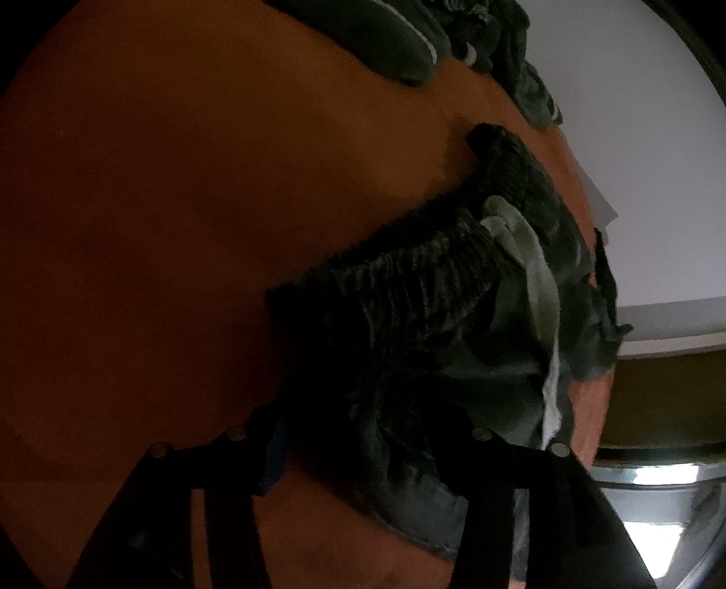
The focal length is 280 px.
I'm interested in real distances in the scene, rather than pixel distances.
Pixel x=293, y=240 lies at a distance from pixel x=145, y=408 of about 120 mm.
In camera coordinates, pixel x=256, y=178 has a depth of 137 mm.
Comparing pixel x=145, y=408 with pixel x=387, y=198, the object at greater depth is pixel x=387, y=198.
In the depth comparison of pixel x=293, y=240 and pixel x=205, y=294, the closer one is pixel x=205, y=294.
The camera sees pixel x=458, y=162 at a depth of 237 mm.
Pixel x=357, y=239 lies at roughly 169 mm from the camera.
